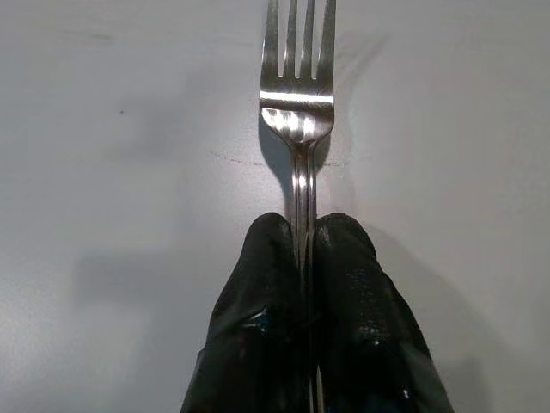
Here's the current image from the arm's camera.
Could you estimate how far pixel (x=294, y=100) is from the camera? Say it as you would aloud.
eleven centimetres
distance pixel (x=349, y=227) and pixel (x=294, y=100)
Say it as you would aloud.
five centimetres
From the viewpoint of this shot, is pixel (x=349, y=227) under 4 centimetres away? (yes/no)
no
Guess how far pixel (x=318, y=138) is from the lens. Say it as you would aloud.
eleven centimetres
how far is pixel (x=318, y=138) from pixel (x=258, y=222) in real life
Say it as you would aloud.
four centimetres
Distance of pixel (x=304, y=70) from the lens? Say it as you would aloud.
twelve centimetres
